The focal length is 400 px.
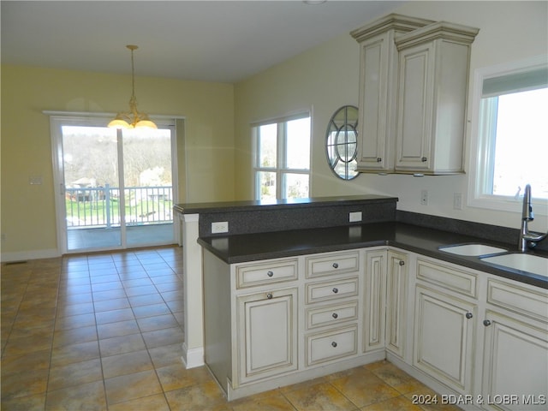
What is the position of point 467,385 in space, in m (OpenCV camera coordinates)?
(1.07, 0.99, 2.23)

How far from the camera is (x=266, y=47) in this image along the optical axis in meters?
4.59

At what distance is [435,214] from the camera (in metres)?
3.18

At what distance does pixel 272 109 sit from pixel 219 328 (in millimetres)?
3684

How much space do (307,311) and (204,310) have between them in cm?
75

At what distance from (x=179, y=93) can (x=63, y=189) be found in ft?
7.48

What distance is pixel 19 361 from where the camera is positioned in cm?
289

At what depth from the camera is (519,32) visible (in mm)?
2535

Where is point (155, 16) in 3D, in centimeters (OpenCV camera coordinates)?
(-106, -168, 361)

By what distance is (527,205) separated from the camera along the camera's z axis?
93.0 inches

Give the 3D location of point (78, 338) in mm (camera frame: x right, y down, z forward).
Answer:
(-1588, 1081, 3281)

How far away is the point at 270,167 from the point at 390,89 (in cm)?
306

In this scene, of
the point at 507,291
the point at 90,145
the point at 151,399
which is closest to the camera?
the point at 507,291

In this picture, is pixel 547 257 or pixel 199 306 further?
pixel 199 306

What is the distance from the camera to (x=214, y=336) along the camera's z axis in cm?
265

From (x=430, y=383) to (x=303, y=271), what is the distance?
41.6 inches

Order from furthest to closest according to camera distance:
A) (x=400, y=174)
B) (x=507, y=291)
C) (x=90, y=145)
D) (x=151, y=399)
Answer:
(x=90, y=145)
(x=400, y=174)
(x=151, y=399)
(x=507, y=291)

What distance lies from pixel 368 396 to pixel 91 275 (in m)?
3.86

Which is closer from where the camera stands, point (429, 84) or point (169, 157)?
point (429, 84)

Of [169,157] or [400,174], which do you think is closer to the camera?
[400,174]

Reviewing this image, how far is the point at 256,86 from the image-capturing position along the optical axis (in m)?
6.02

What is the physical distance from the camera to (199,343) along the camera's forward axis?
2.86m

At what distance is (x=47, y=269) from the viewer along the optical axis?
17.5 ft
